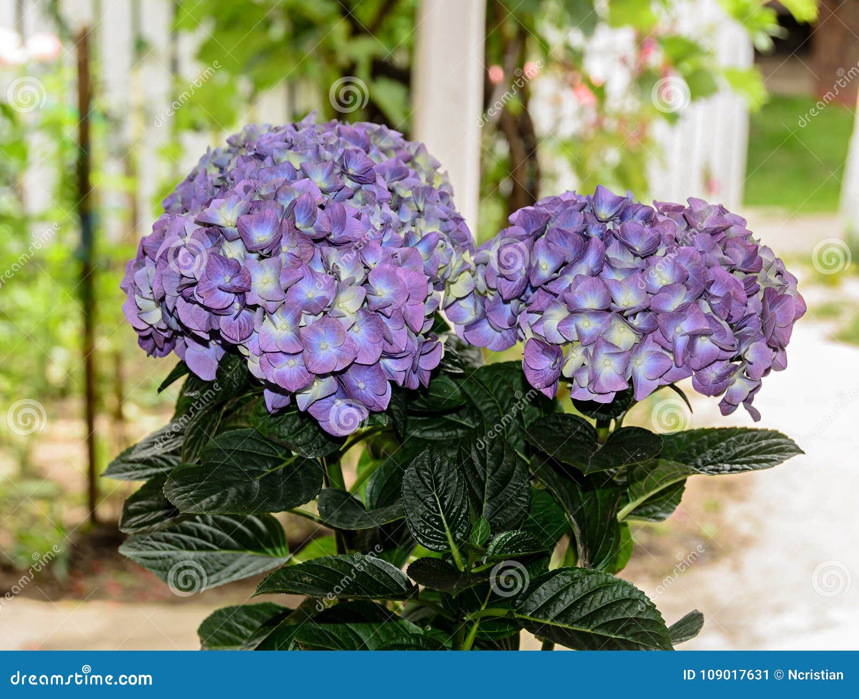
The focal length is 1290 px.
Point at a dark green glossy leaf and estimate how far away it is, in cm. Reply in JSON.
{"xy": [210, 550], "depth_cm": 69.9}
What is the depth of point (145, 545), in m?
0.69
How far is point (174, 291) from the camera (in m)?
0.60
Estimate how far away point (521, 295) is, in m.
0.63
